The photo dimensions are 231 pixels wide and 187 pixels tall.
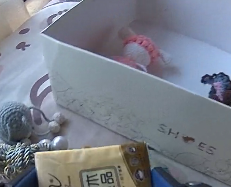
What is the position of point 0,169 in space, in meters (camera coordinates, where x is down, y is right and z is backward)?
(0.085, -0.129, -0.254)

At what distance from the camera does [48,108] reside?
0.347m

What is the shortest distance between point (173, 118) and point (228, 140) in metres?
0.059

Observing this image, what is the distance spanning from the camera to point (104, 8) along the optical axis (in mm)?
373

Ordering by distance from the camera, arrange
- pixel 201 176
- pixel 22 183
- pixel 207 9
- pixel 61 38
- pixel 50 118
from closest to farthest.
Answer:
pixel 22 183
pixel 201 176
pixel 61 38
pixel 50 118
pixel 207 9

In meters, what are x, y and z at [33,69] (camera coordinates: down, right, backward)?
(-0.041, -0.134, -0.402)

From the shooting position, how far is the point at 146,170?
0.132m

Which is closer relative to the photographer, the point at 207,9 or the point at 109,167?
the point at 109,167

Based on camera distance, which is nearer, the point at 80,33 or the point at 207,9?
the point at 80,33

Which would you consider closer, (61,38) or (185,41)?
(61,38)

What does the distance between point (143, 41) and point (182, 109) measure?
0.165 meters

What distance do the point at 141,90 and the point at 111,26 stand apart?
21.9 centimetres

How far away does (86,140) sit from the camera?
1.022 feet

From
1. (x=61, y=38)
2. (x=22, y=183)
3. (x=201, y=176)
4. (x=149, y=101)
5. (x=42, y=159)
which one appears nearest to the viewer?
(x=22, y=183)

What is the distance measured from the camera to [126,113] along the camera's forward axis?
0.906ft

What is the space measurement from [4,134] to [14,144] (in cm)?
1.9

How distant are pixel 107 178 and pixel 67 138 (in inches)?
7.74

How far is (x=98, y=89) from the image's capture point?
0.272 m

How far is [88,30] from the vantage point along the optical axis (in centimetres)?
35.7

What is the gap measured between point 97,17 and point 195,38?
0.662 ft

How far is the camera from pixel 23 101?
355mm

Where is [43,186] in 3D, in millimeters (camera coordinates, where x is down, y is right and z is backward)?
(47, -35, -117)

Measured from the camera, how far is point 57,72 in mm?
293
